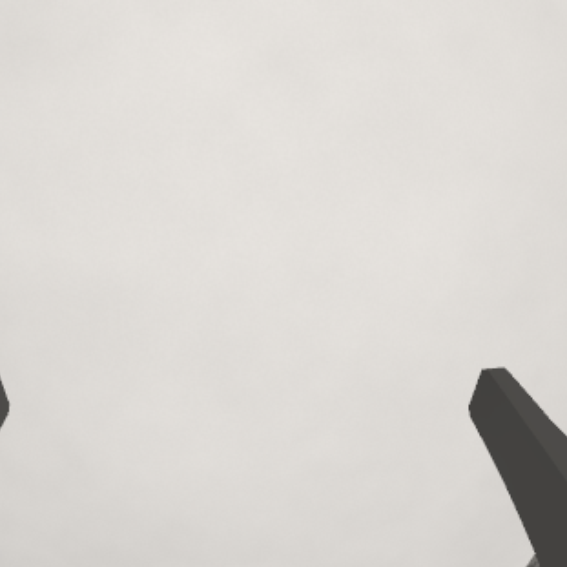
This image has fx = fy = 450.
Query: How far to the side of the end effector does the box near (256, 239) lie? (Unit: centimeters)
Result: Right: 0.4 centimeters.
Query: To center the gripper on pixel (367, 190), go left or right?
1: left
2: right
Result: 2
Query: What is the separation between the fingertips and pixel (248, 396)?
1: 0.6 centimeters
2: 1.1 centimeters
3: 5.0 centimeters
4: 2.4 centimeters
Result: 4
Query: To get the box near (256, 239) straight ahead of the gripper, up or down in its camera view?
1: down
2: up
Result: 2
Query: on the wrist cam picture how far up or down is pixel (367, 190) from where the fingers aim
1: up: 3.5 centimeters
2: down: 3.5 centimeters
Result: 1
